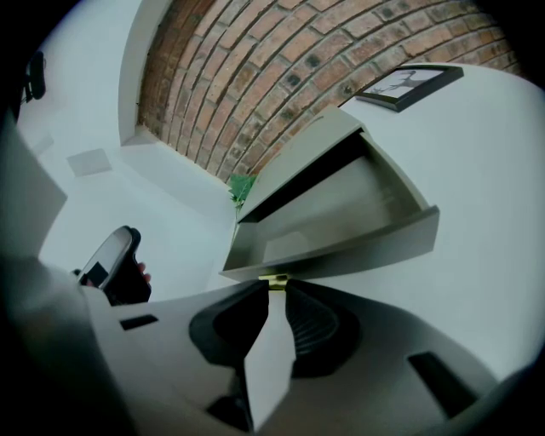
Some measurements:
<question>Work out how far the surface at [199, 108] is from the camera's viewpoint. [mm] Roughly is fine.</question>
<answer>336</answer>
<question>How do the surface at [205, 224] and the surface at [331, 122] compare, which is closer to the camera?</question>
<answer>surface at [331, 122]</answer>
<question>Less than 800 mm from the camera: is that where the surface at [237, 108] is? Write 1 for yes and 0 for no.</question>
<answer>1</answer>
<question>Tell me how far into the scene the surface at [219, 229] sits, measured from the camera. [mm] Roughly is fine.</question>
<answer>510</answer>
<question>Between the surface at [311, 101] and the surface at [287, 158], which is further from where the shot was taken?</question>
<answer>surface at [311, 101]</answer>
<question>distance from the surface at [237, 108] to the surface at [287, 158] in mm? Roughly is fine.</question>
<answer>337</answer>
<question>Can you estimate how far the surface at [331, 122] is from the surface at [219, 229] in mm? Roughly is fine.</question>
<answer>520</answer>
